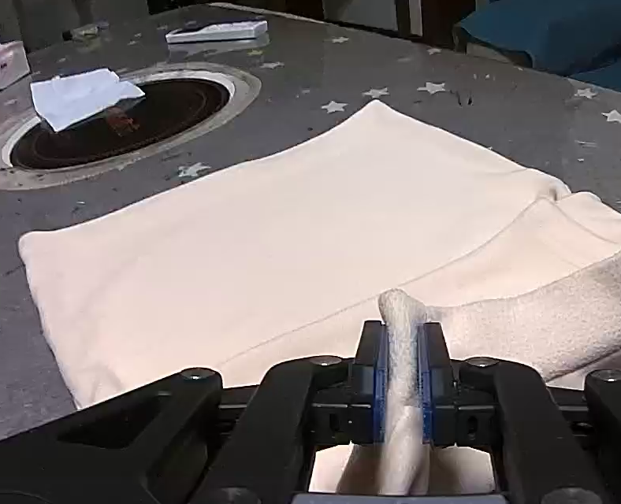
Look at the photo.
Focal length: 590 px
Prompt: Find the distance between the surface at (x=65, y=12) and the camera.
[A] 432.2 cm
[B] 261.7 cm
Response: A

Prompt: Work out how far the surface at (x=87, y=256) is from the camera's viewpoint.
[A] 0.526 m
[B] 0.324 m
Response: B

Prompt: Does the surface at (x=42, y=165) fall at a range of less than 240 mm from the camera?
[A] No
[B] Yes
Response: A

